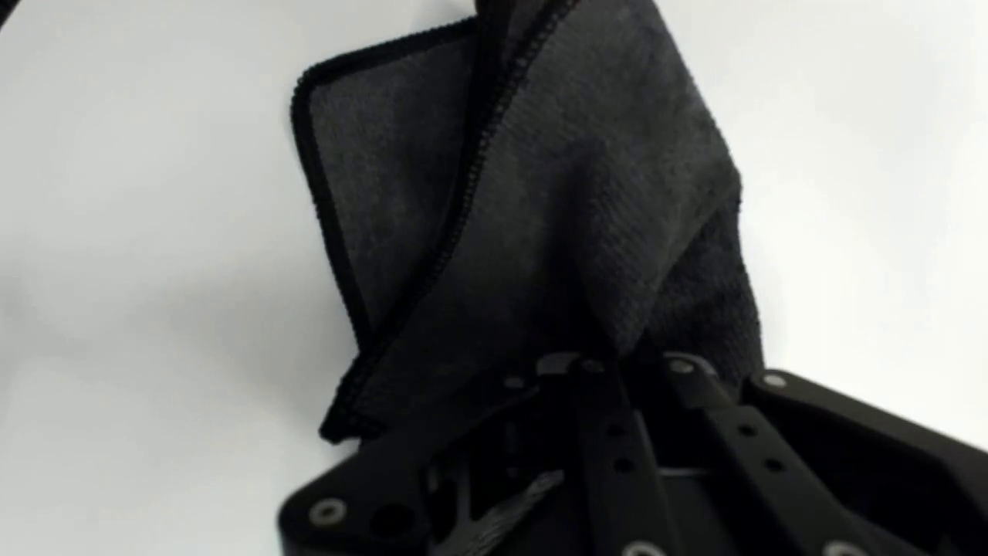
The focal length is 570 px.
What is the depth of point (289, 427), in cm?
19.4
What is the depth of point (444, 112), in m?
0.180
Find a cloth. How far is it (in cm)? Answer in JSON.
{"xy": [522, 174], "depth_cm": 15.1}
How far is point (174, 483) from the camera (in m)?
0.192
